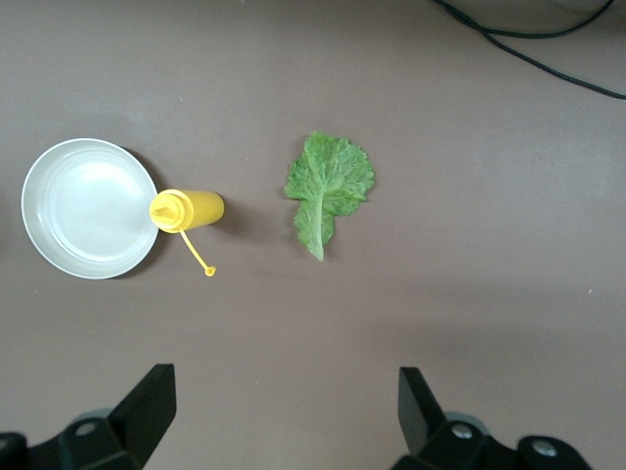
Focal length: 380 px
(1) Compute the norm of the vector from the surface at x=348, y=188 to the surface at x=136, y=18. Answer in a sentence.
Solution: It comes to 37.7 cm.
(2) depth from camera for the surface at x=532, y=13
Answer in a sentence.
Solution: The surface at x=532, y=13 sits about 51.1 cm away.
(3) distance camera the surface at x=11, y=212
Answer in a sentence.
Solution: That's 56.7 cm.
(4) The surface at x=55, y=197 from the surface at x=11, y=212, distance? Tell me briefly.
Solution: Around 8.0 cm.
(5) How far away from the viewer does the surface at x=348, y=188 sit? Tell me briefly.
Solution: Somewhere near 53.0 cm.
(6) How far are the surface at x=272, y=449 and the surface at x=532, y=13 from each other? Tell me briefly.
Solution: Around 73.9 cm.
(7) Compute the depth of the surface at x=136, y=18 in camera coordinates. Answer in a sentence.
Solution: I'd estimate 52.9 cm.
